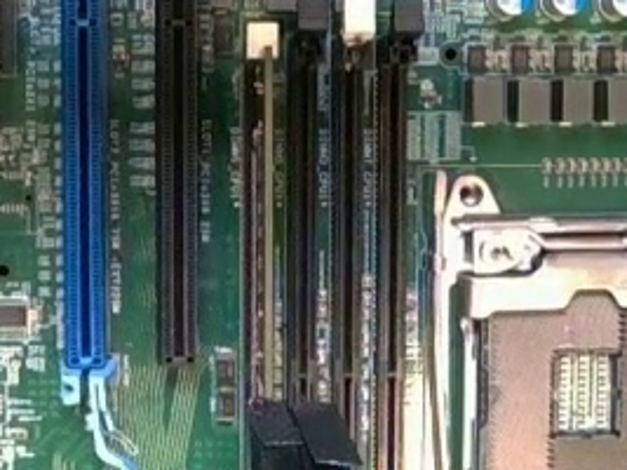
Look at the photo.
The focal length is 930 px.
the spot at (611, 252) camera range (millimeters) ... 222
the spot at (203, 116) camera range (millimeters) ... 208
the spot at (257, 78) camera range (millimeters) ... 206
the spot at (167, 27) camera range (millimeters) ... 195
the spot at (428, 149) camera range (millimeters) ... 216
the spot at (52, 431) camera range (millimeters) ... 212
